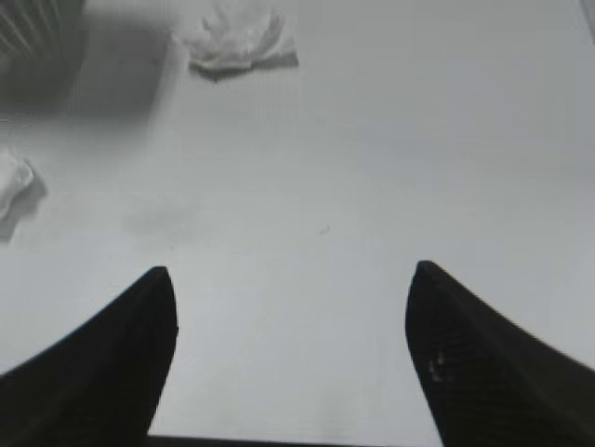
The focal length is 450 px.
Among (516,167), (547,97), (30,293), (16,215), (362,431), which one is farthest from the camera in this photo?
(547,97)

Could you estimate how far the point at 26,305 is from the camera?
1.015 ft

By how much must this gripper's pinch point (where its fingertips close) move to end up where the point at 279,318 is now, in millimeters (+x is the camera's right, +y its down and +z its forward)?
(-13, 51, 189)

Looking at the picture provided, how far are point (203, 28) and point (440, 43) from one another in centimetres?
22.0

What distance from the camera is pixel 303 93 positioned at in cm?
40.3

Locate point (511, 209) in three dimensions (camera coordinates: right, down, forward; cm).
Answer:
(16.5, 0.2, 35.6)

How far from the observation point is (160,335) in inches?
4.24

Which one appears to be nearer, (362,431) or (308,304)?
(362,431)

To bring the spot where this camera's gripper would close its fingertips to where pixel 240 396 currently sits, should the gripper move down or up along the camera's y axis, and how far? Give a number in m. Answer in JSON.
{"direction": "down", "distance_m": 0.093}

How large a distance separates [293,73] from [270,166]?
10.1 cm

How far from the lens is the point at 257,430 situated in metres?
0.277

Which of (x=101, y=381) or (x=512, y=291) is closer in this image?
(x=101, y=381)

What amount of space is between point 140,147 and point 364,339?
23.0 cm

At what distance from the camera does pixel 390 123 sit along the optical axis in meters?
0.391

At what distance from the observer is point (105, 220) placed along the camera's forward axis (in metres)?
0.342

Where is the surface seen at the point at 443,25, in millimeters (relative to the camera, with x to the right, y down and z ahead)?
(140, -176, 447)

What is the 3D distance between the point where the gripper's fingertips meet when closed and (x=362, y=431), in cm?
19.7

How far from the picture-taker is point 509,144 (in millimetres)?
384

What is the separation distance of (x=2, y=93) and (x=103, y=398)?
1.329ft

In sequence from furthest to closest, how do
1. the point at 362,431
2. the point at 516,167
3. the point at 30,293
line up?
the point at 516,167 > the point at 30,293 > the point at 362,431

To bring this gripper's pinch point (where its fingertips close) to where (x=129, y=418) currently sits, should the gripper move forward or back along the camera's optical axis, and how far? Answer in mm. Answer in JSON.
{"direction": "back", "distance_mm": 30}

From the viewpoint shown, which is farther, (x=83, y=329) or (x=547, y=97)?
(x=547, y=97)

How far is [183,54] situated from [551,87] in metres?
0.335

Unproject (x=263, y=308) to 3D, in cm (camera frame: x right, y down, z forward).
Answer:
(-2.5, 7.0, 31.3)

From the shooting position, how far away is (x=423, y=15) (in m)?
0.453

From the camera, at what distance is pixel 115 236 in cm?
33.6

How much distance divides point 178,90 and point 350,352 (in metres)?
0.261
